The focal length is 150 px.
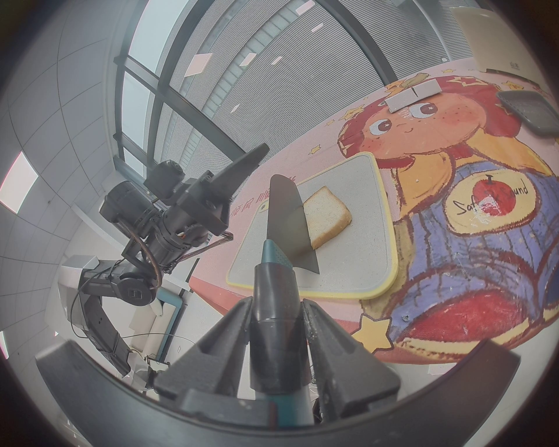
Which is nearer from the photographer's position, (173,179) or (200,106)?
(173,179)

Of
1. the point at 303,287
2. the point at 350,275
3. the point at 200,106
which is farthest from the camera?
the point at 200,106

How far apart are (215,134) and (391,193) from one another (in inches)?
64.65

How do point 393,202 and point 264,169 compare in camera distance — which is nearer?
point 393,202

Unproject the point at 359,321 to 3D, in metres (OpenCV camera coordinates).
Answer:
(0.056, 0.069, 0.087)

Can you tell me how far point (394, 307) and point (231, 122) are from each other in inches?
66.84

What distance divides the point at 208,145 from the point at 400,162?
6.116 feet

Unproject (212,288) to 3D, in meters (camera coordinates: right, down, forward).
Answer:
(-0.137, 0.134, 0.278)

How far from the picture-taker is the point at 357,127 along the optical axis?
10.14 inches

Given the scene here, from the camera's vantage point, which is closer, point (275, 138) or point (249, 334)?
point (249, 334)

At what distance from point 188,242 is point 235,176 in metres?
0.100

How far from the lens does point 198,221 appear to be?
12.7 cm

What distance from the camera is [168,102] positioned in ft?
3.310

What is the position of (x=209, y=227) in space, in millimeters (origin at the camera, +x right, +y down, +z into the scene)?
(-66, 4, 134)

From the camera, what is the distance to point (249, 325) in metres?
0.066

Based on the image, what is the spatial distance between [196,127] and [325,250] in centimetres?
171.1

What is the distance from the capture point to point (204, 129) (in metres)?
1.254

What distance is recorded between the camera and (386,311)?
3.08 inches

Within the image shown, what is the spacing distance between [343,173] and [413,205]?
0.369 feet

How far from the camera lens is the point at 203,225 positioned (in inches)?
5.16

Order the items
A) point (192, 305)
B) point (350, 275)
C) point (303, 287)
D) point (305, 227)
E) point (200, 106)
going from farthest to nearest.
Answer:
point (192, 305)
point (200, 106)
point (305, 227)
point (303, 287)
point (350, 275)

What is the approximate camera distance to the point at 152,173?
0.429 ft

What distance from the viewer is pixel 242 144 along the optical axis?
1490 millimetres
